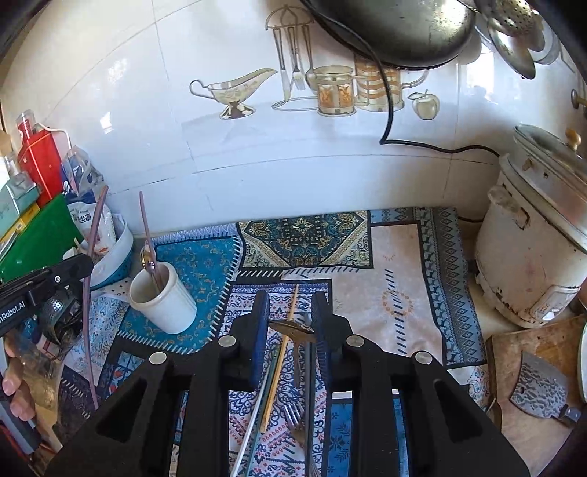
* **the wooden chopstick at (282, 351) z-depth (millimeters):** 285
* **nearer item, the surface at (300, 276) vs the cup at (161, 300):** cup at (161, 300)
* **greater camera distance (the fork at (295, 415), the patterned mat at (389, 264)):** patterned mat
